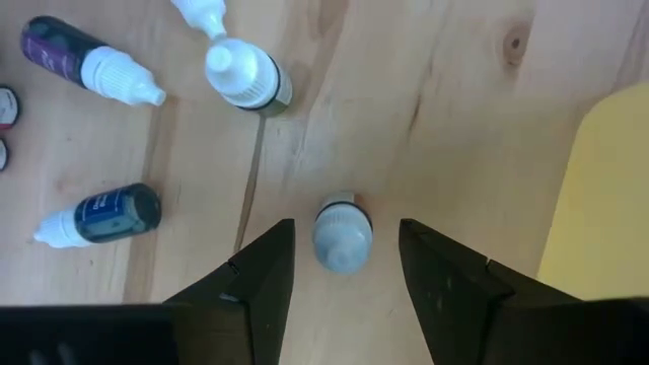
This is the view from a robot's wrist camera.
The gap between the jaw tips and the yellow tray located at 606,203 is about 0.093 m.
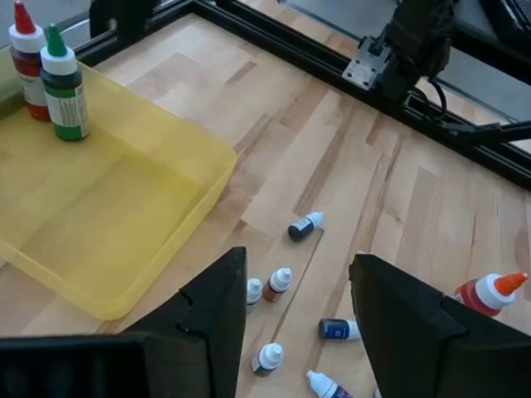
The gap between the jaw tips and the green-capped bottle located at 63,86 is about 0.325 m.
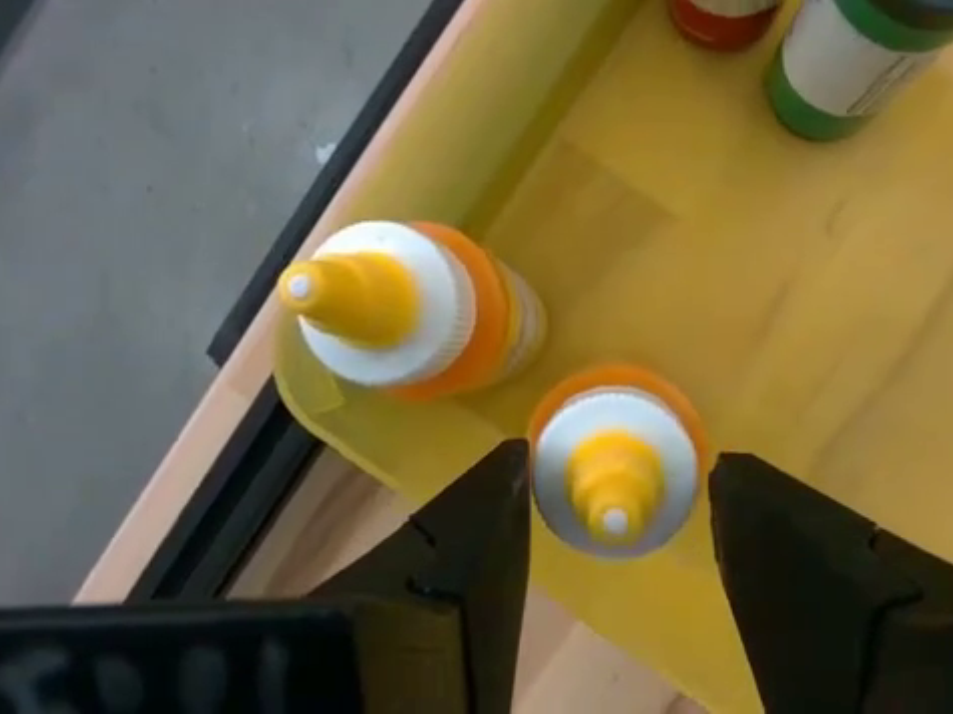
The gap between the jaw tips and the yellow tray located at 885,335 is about 0.122 m.
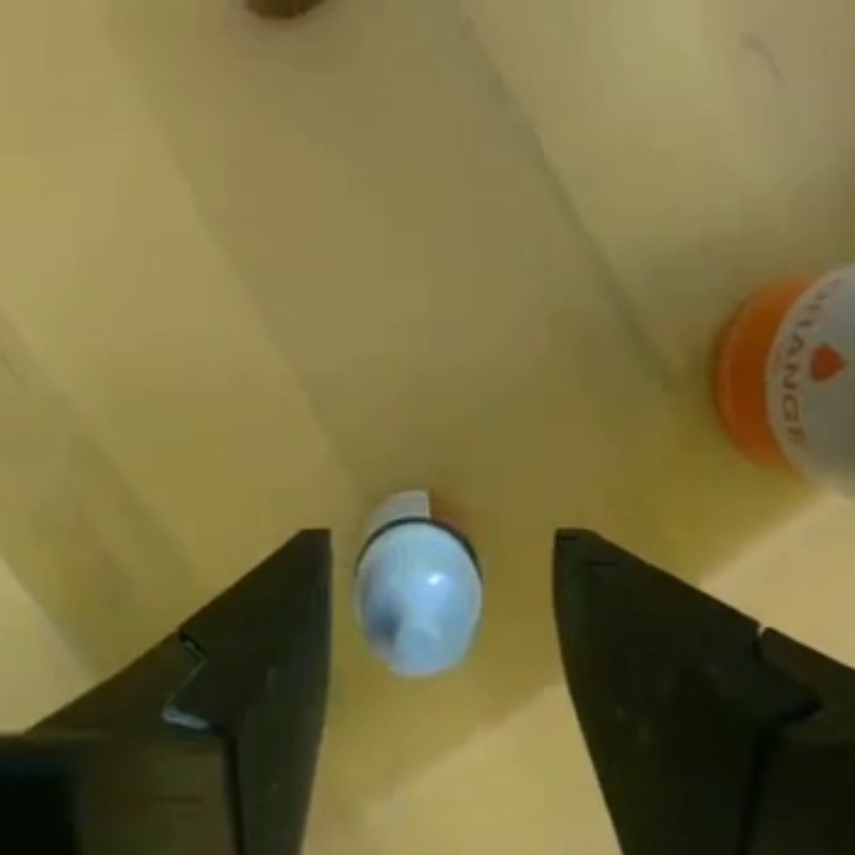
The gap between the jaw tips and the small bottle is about 0.011 m.
